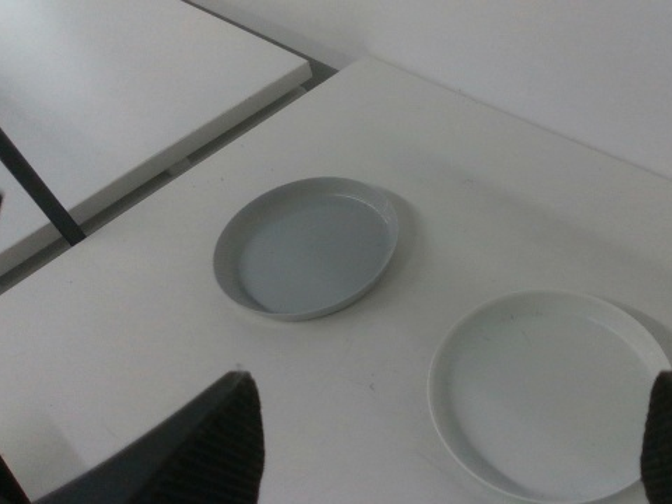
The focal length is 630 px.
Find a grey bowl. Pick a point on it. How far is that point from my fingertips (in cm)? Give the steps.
Where the fingertips would meet: at (449, 425), depth ≈ 11.9 cm
Grey bowl: at (308, 245), depth ≈ 62.8 cm
Ahead = object depth - fingertip depth = 62.8 - 11.9 = 50.9 cm
Right of the fingertips ≈ -10.9 cm
Down from the fingertips ≈ -4.1 cm
Total distance = √(ahead² + right² + down²) = √(50.9² + (-10.9)² + (-4.1)²) = 52.2 cm
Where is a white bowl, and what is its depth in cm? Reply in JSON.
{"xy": [546, 392], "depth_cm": 49.4}
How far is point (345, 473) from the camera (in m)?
0.47
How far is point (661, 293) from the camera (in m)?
0.55
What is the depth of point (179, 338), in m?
0.57
